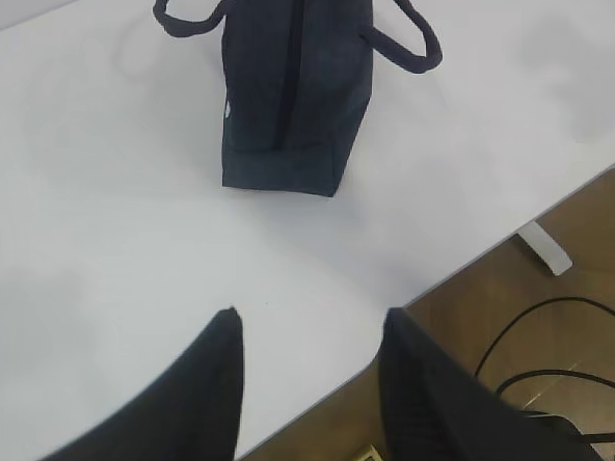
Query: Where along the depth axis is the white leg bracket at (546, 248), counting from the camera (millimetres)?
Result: About 1400 mm.
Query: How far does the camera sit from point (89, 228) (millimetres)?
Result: About 547 mm.
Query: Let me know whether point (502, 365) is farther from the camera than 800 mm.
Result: Yes.
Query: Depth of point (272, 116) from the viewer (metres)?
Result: About 0.446 m.
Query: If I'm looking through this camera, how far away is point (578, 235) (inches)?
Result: About 57.1 in.
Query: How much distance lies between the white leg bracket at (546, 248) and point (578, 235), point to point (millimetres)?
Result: About 127 mm.
